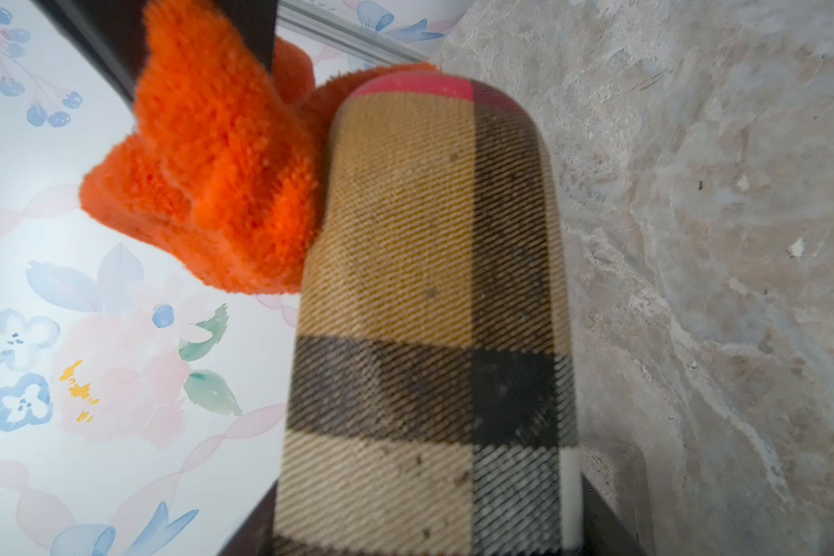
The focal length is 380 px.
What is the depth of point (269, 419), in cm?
57.9
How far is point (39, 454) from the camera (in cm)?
46.9
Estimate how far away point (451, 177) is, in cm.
7.2
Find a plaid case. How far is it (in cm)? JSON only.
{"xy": [429, 484], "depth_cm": 5.9}
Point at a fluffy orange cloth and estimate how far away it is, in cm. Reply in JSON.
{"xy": [205, 185], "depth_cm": 7.0}
